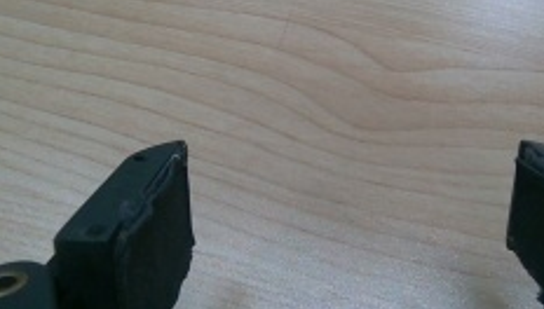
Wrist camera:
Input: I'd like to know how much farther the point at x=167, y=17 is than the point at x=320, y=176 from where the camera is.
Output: ~45 millimeters.
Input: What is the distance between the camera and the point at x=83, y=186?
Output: ~144 millimeters.
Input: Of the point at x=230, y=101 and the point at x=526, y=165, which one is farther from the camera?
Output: The point at x=230, y=101.
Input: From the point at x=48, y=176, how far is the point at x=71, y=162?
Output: ~7 millimeters.
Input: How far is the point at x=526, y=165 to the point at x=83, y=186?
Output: ~112 millimeters.
